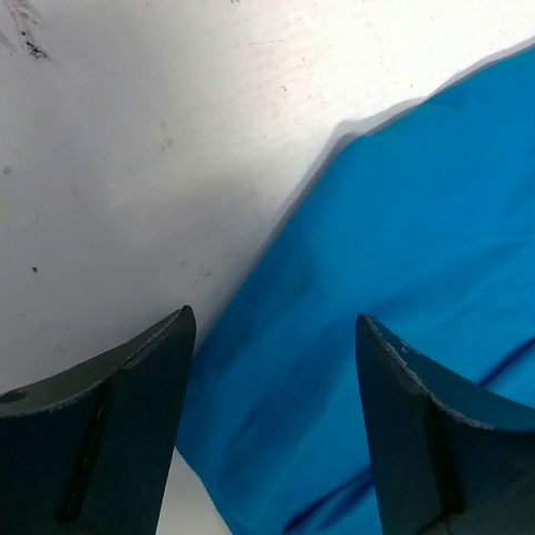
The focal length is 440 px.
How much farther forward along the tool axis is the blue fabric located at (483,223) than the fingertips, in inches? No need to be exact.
3
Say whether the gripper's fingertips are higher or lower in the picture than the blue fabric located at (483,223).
lower
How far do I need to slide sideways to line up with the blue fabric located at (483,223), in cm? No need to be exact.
right: 10
